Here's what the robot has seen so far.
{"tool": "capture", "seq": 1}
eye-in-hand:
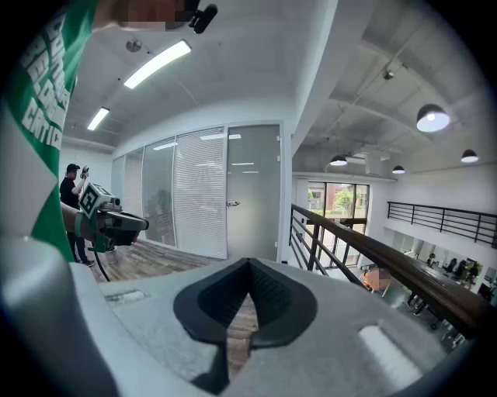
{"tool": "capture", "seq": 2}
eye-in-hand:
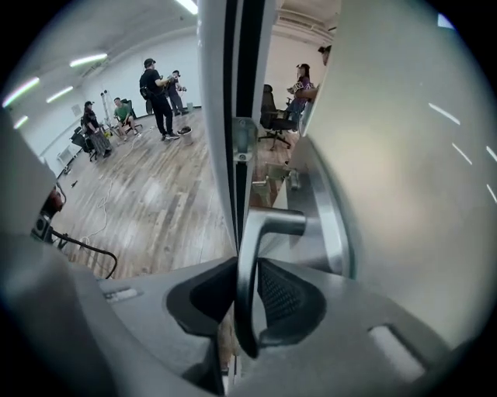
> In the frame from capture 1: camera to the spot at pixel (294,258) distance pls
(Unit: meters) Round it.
1.6
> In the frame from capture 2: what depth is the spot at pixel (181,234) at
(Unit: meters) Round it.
1.0
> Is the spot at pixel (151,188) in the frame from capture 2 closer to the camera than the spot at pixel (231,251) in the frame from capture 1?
Yes.
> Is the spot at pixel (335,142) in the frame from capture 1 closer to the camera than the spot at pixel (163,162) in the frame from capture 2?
No.
